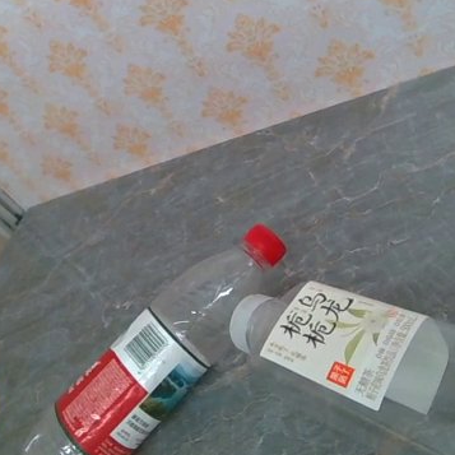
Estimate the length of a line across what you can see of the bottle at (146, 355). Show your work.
Actual size ≈ 5.8 cm
Edges: (123, 334), (186, 392)
Size in the image = √((186 - 123)² + (392 - 334)²) = 86 px
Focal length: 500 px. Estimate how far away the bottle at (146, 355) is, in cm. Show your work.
Distance = focal length · actual size / size in the image = 500 · 5.8 / 86 = 33.7 cm
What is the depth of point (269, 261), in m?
0.366
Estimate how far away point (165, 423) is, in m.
0.351
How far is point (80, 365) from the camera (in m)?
0.440
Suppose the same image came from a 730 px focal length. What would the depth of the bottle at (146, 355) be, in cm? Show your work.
Distance = focal length · actual size / size in the image = 730 · 5.8 / 86 = 49.2 cm
